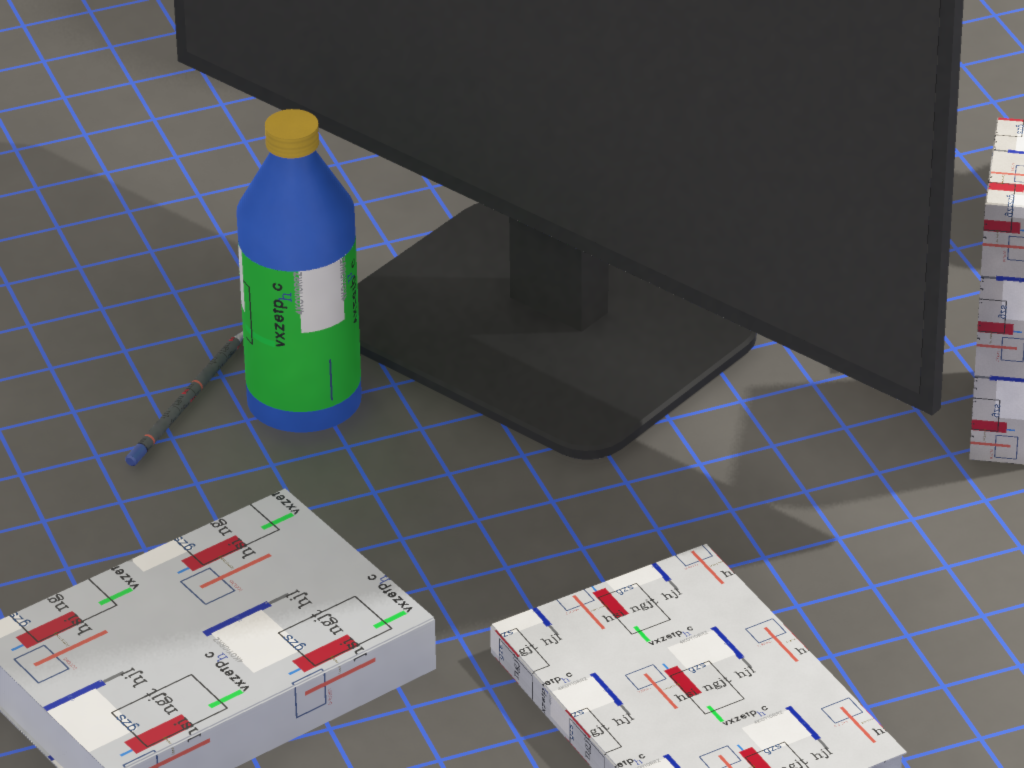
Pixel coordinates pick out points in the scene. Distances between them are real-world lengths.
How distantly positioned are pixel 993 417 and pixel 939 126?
0.806 feet

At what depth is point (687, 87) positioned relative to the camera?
259.6cm

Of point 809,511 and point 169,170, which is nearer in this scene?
point 809,511

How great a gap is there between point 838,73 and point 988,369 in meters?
0.228

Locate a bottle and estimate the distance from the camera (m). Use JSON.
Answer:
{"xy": [298, 284], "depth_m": 2.652}

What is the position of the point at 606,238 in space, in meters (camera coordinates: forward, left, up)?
(2.703, -0.054, 0.084)

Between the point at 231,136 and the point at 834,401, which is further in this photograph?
the point at 231,136

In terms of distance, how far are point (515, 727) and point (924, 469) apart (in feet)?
1.054

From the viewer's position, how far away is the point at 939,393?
2.592 meters

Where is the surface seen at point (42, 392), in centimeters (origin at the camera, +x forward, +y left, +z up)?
(274.9, 27.5, -0.5)

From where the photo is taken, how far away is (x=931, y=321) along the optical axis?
2559 millimetres

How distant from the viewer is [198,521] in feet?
8.698

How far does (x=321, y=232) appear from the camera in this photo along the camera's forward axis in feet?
8.653

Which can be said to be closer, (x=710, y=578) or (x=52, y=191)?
(x=710, y=578)

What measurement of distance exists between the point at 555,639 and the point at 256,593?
16.4 centimetres

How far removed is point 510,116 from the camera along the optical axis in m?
2.707

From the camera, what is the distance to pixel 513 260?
2.784 meters

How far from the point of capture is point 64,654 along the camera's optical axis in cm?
250.5
